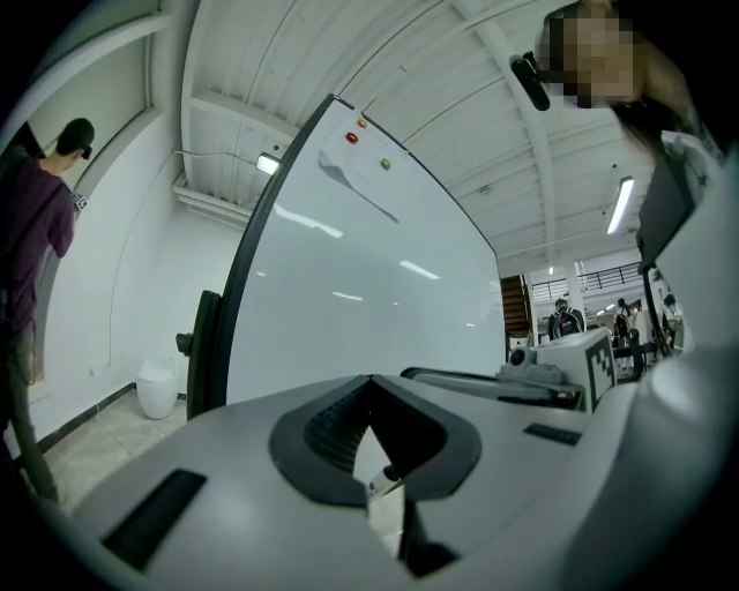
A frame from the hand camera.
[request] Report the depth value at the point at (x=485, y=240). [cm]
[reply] 85.7 cm
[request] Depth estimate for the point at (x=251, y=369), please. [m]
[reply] 0.155 m
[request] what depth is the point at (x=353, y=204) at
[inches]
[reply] 11.0 in
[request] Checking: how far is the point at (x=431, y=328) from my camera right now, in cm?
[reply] 36.9 cm
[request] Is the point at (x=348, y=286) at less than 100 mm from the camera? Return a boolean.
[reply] false
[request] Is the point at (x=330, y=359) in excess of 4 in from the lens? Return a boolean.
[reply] true
